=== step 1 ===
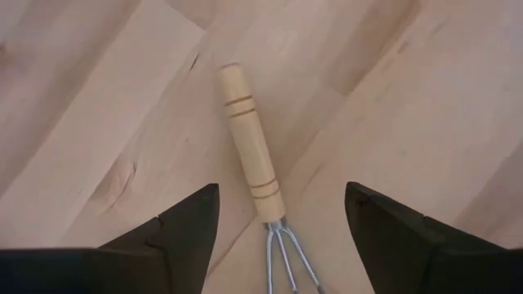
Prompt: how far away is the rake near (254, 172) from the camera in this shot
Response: 152 millimeters

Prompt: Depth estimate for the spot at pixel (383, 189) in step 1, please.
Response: 172 millimeters

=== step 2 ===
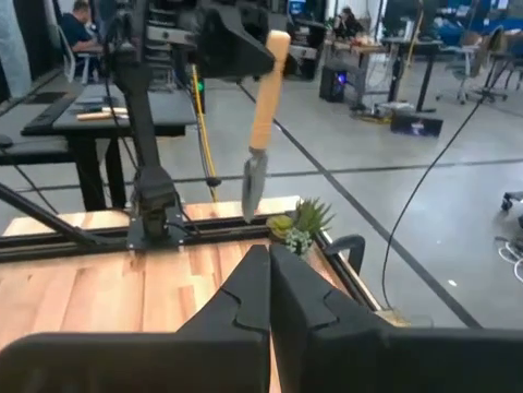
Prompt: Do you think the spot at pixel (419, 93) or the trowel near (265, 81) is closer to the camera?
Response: the trowel near (265, 81)

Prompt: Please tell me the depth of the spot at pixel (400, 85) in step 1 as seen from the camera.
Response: 165 millimeters

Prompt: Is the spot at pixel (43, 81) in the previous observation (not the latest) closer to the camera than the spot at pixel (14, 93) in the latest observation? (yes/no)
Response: yes

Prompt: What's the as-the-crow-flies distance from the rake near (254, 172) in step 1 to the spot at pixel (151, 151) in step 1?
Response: 67 millimeters

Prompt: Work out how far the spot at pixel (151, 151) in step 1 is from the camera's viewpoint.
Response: 165 millimeters

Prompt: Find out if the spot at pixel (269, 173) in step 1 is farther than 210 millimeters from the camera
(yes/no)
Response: no

